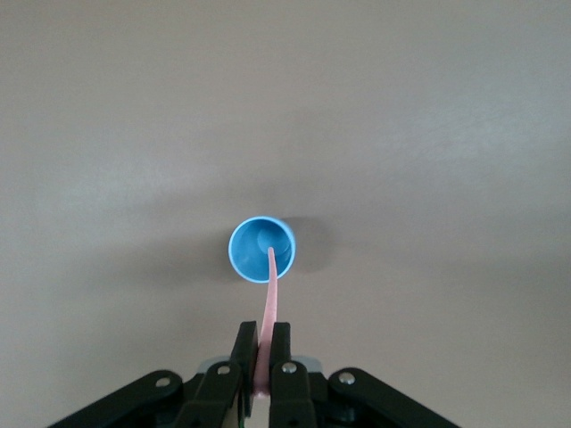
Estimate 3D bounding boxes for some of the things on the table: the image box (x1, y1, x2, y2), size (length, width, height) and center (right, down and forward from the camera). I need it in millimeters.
1. blue cup: [228, 216, 296, 284], [75, 71, 95], [-25, 39, 439] mm

